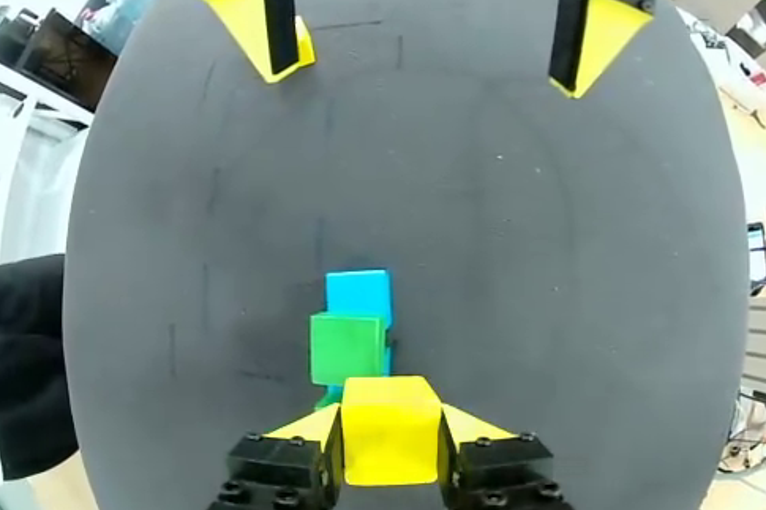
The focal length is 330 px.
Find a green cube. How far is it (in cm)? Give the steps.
Location: (348, 343)
Edges: (311, 348), (384, 348)
Apparent span = 384 - 311 = 73 px
Actual span ≈ 3.1 cm
Depth = focal length * actual span / apparent span = 330 * 3.1 / 73 = 14.0 cm
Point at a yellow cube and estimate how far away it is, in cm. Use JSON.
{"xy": [390, 411], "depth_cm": 10.1}
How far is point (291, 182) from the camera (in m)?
0.203
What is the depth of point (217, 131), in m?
0.210
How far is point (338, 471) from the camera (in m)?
0.092
